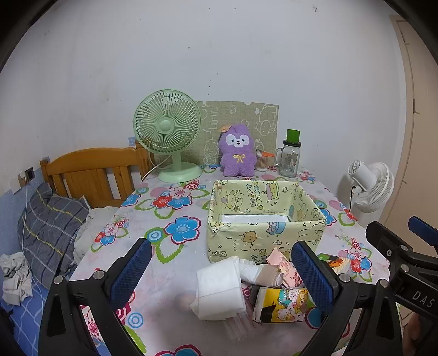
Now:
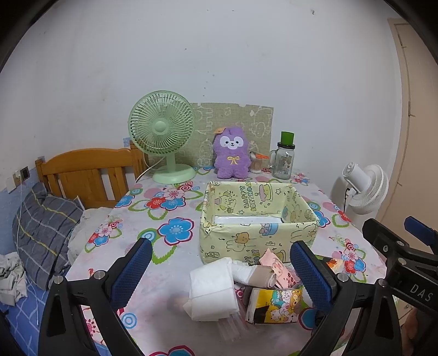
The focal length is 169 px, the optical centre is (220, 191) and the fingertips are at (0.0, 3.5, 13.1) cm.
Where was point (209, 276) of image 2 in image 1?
[215, 275]
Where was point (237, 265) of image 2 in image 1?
[244, 264]
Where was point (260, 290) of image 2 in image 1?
[267, 289]
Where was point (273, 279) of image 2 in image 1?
[280, 278]
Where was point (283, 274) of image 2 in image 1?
[290, 273]
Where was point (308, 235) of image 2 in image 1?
[315, 234]
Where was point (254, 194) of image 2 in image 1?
[260, 193]
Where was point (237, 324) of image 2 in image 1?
[243, 323]
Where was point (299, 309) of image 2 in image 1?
[306, 308]
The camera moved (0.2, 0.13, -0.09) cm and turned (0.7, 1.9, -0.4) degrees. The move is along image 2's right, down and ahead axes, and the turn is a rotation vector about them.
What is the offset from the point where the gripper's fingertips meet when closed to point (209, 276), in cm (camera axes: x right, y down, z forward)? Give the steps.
Match in image 1: (215, 275)
Lens distortion: small
Without the rotation = (215, 275) rotated by (-0.7, -1.9, 0.4) degrees = (209, 278)
Shift in y = 278 − 276 = 2 px, too small to triangulate
Depth by eye ≈ 21.6 cm
Right of the camera ≈ -1.6 cm
Down from the camera ≈ 11.9 cm
Offset = (right, down, depth) − fingertips = (-1.6, 11.9, 21.6) − (0.0, 3.5, 13.1) = (-1.6, 8.4, 8.5) cm
Between the fingers? no
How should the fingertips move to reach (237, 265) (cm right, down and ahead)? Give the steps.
Match in image 1: (244, 264)
Lens distortion: small
Without the rotation = (244, 264) rotated by (-0.7, -1.9, 0.4) degrees = (238, 266)
Shift in x = 238 − 237 = 1 px, too small to triangulate
Depth by eye ≈ 24.2 cm
Right of the camera ≈ 2.6 cm
Down from the camera ≈ 11.3 cm
Offset = (right, down, depth) − fingertips = (2.6, 11.3, 24.2) − (0.0, 3.5, 13.1) = (2.6, 7.8, 11.1) cm
Between the fingers? no
